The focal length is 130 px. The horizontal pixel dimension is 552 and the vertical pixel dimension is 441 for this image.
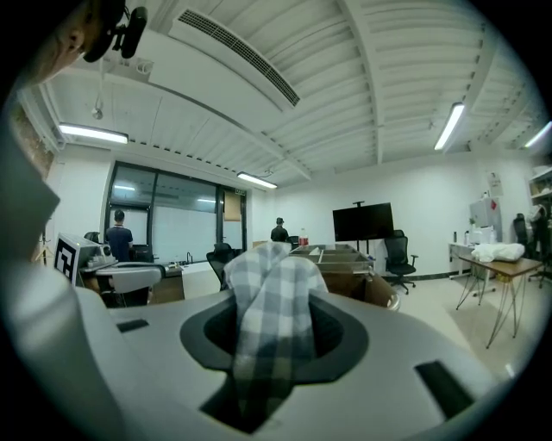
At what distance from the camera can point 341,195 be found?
3.055 m

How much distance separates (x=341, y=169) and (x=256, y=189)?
2638 millimetres

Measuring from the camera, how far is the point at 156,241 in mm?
2211

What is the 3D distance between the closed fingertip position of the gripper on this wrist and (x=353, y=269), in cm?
48.8

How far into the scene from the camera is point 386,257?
220.8 centimetres

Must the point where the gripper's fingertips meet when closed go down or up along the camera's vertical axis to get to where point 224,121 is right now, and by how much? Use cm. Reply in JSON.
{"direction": "up", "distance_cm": 141.7}

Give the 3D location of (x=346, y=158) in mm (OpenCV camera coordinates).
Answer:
(1735, -1493, 2793)

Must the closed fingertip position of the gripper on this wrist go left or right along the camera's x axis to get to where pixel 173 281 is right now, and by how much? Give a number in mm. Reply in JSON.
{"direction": "left", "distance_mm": 1352}

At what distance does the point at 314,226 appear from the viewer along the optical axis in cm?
343.6

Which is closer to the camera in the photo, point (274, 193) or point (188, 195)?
point (188, 195)

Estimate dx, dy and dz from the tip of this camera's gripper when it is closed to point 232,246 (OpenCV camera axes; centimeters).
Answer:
(-129.8, 77.2, 368.8)

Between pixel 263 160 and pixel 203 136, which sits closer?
pixel 203 136

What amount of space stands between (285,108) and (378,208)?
248.7 centimetres

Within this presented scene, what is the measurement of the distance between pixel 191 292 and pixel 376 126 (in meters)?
4.166

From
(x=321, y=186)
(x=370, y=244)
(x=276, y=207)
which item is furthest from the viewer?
(x=276, y=207)

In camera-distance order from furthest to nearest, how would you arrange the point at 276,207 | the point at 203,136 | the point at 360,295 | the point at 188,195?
the point at 276,207
the point at 188,195
the point at 203,136
the point at 360,295

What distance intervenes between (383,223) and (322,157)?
1.992 meters

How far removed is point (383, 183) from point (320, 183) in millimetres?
1599

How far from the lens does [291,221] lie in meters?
3.890

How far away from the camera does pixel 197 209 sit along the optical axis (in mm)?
3067

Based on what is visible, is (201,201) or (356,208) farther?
(201,201)

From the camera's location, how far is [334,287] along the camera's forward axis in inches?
17.73

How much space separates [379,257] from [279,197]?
10.715 feet

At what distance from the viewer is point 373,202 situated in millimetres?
2574

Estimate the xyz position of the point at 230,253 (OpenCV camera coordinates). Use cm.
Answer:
(-69.0, 52.6, 191.4)

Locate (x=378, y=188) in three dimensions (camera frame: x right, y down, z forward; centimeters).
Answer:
(238.9, -73.4, 252.6)

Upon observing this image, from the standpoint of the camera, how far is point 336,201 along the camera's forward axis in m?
3.129
